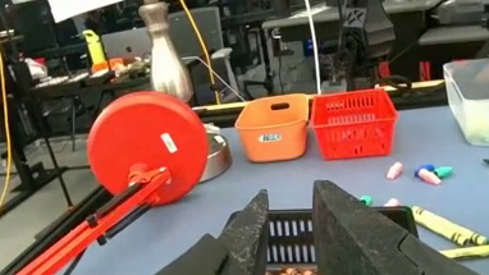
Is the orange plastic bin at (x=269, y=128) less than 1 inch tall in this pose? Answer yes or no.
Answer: no
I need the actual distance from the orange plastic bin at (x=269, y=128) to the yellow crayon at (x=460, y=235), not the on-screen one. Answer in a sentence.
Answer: A straight line from the orange plastic bin at (x=269, y=128) to the yellow crayon at (x=460, y=235) would be 11.1 inches long.
